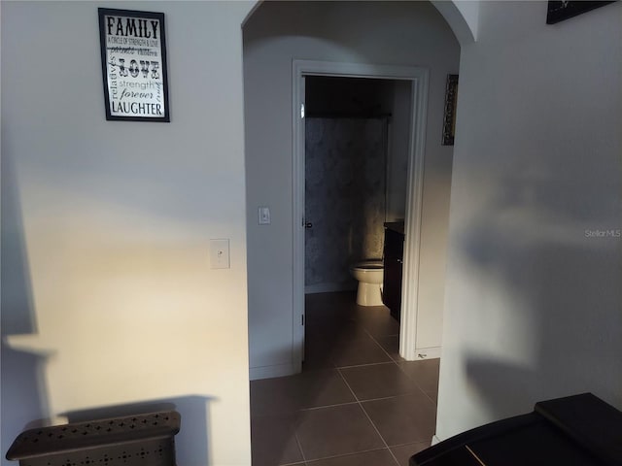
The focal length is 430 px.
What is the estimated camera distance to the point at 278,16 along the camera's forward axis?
2557 millimetres

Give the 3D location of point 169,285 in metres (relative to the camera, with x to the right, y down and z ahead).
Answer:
(-0.53, 0.20, 1.60)

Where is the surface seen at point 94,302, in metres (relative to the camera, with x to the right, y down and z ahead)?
(-0.78, 0.25, 1.54)

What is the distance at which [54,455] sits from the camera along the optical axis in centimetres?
139

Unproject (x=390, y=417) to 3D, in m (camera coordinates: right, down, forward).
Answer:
(0.46, 1.07, 2.48)

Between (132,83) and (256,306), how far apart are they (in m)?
1.71

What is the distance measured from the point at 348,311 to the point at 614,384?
3059 millimetres

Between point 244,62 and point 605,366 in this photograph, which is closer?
point 605,366

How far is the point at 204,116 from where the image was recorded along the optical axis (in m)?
1.53

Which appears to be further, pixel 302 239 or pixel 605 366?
pixel 302 239

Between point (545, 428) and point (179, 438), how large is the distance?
1343 millimetres

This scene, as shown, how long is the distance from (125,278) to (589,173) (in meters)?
1.54

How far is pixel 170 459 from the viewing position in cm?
150

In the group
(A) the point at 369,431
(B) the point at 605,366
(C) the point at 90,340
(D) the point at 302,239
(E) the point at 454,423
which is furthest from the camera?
(D) the point at 302,239

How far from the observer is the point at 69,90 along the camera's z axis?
141cm

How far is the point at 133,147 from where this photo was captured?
4.87ft

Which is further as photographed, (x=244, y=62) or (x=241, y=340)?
(x=244, y=62)

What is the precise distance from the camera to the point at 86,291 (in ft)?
5.01

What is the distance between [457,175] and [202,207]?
110 cm

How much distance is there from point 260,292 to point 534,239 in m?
1.77

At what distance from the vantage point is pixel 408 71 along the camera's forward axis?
9.30ft

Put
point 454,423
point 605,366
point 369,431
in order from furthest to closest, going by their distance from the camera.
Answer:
point 369,431, point 454,423, point 605,366

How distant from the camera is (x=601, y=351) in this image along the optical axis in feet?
4.00
